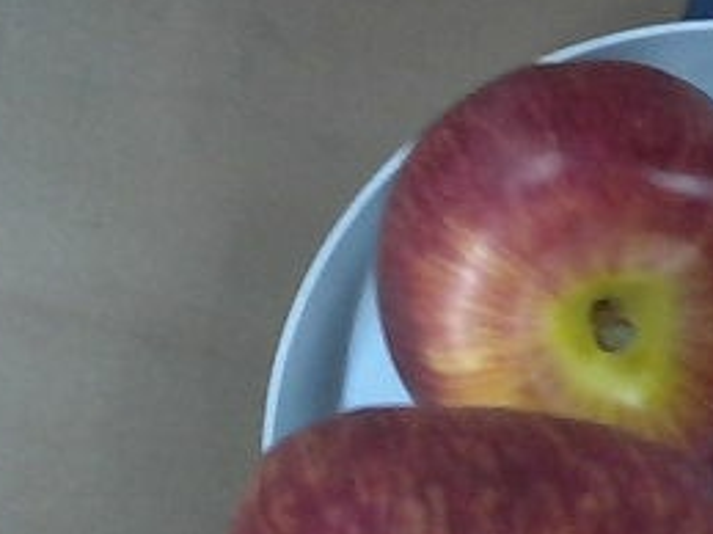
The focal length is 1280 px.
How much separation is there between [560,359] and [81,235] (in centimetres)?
12.2

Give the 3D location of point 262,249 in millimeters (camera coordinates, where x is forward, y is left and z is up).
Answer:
(280, 20, 4)

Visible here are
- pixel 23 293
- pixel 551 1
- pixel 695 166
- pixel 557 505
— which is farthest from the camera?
pixel 23 293

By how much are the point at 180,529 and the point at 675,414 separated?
0.132 m

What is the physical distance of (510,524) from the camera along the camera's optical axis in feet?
0.403

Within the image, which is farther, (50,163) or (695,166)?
(50,163)

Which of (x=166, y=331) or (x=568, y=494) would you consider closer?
(x=568, y=494)

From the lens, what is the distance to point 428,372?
0.705ft

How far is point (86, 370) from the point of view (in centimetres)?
28.9

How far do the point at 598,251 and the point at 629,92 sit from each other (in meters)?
0.029

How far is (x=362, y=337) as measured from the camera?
27.4 centimetres

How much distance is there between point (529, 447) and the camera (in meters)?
0.134

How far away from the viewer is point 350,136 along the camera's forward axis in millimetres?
273

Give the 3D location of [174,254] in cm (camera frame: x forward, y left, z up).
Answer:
(28.2, 4.0, 0.3)

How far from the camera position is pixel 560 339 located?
0.206m

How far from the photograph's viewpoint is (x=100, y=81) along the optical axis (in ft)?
0.897

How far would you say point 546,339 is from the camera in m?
0.206

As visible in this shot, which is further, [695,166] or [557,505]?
[695,166]

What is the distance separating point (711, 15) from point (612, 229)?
8.4 centimetres

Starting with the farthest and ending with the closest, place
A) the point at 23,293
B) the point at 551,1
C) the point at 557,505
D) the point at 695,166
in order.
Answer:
the point at 23,293 → the point at 551,1 → the point at 695,166 → the point at 557,505

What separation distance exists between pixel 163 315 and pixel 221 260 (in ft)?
0.059

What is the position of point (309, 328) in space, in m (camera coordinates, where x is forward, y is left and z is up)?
(0.267, 0.010, -0.013)
